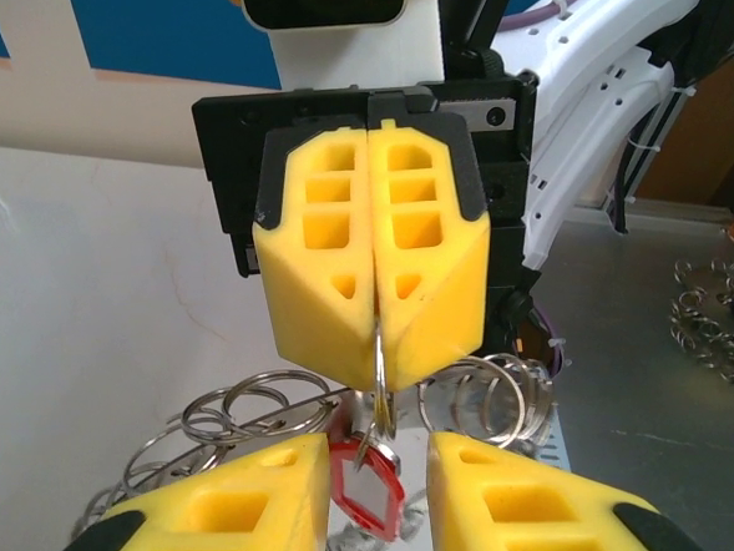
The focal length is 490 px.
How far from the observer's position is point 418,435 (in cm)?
47.1

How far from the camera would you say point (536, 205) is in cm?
41.7

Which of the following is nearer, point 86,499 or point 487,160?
point 487,160

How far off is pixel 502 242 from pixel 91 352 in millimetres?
485

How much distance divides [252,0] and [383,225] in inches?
2.89

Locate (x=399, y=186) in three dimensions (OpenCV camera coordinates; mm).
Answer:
(7, -20, 111)

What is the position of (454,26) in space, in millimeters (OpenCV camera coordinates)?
(36, -103, 201)

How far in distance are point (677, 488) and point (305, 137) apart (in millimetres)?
509

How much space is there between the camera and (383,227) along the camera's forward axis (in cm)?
10.1

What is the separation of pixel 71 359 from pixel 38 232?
22.5 centimetres

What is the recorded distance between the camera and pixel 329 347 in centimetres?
9.7

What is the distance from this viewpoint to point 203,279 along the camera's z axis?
0.59 meters

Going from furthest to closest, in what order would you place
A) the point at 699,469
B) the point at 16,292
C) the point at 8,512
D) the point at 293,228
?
the point at 16,292 > the point at 699,469 > the point at 8,512 > the point at 293,228

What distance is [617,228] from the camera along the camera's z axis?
2.404 ft

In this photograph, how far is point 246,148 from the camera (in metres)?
0.14

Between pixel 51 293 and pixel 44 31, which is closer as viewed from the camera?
pixel 51 293

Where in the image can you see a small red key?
(368, 490)

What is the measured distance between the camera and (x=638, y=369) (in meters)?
0.55
